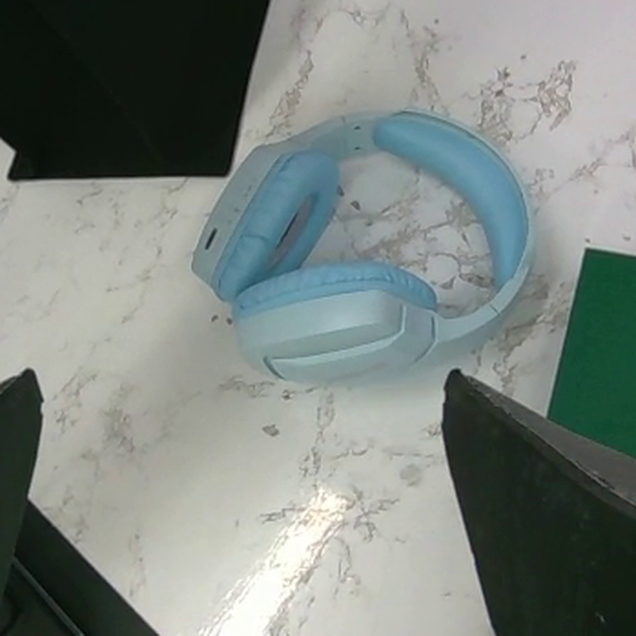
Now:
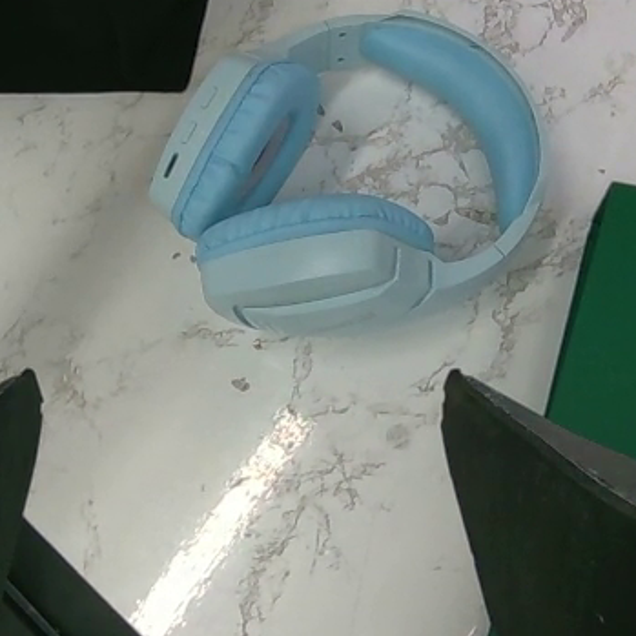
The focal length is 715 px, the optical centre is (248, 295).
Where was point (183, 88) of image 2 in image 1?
[224, 173]
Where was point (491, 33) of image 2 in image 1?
[488, 124]
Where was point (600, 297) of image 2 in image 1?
[578, 346]
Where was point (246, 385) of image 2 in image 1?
[276, 431]
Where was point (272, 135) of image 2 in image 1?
[296, 213]
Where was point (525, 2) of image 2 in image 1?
[517, 97]
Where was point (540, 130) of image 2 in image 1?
[527, 206]
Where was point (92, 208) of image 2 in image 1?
[141, 278]
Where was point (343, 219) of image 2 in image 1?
[355, 281]
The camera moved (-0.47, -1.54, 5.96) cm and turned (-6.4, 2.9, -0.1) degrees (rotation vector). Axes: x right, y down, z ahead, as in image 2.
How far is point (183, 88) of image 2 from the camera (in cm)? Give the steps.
Match in image 1: (224, 173)
Lens distortion: small
With the camera's turn undone = (224, 173) rotated by (6.4, -2.9, 0.1) degrees = (187, 88)
Disparity in x = 187 - 183 = 4 px, too small to triangulate
Depth ≈ 48.5 cm
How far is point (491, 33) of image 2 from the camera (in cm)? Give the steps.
Match in image 1: (488, 124)
Lens distortion: small
With the camera's turn undone = (488, 124) rotated by (6.4, -2.9, 0.1) degrees = (456, 41)
Disparity in x = 456 - 491 = -35 px
Pixels from centre = 456 - 248 = 208 px
Depth = (focal length × move right - pixels from centre × move ahead) / disparity = (715 × (-0.47) - 208 × 5.96) / (-35) = (-336.05 - 1239.68) / (-35) = -1575.73 / (-35) = 45.0 cm
